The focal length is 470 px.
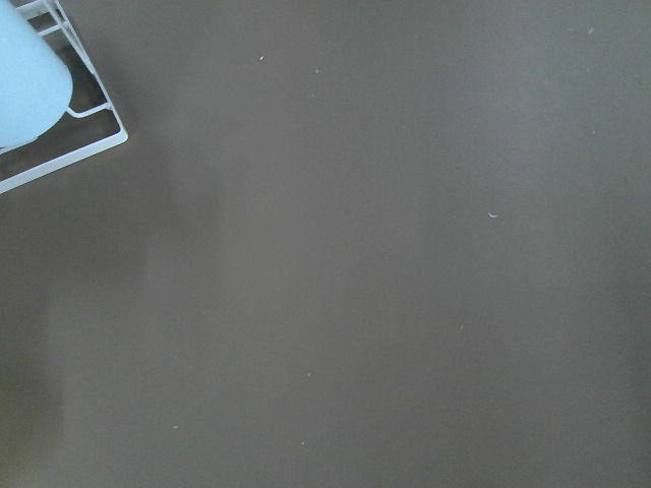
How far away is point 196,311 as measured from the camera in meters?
0.35

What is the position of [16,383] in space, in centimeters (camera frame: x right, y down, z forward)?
(-21.1, 9.4, 32.2)

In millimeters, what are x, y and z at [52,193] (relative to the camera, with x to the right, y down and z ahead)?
(-203, -39, 351)

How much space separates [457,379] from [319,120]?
0.23 metres

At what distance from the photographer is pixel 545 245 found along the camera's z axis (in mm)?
396

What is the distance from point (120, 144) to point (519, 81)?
345mm

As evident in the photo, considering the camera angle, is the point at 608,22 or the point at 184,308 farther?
the point at 608,22

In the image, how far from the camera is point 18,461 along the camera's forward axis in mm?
313

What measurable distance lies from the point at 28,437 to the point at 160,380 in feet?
0.30

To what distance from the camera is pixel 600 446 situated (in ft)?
1.21

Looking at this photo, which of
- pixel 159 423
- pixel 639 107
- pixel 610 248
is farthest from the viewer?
pixel 639 107

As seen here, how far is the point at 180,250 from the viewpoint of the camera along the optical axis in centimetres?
35.5

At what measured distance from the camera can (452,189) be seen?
395mm

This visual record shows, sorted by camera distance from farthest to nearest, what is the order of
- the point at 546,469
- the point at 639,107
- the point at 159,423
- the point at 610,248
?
the point at 639,107 → the point at 610,248 → the point at 546,469 → the point at 159,423

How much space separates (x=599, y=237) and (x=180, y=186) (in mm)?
351

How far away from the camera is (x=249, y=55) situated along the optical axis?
395mm

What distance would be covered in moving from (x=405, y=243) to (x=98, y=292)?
233mm

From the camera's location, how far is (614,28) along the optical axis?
0.45m

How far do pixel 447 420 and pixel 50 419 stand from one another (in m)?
0.28

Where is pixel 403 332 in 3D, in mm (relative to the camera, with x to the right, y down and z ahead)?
(59, 66, 363)

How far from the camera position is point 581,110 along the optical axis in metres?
0.43

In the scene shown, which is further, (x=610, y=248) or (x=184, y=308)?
(x=610, y=248)

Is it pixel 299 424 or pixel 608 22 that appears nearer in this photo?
pixel 299 424
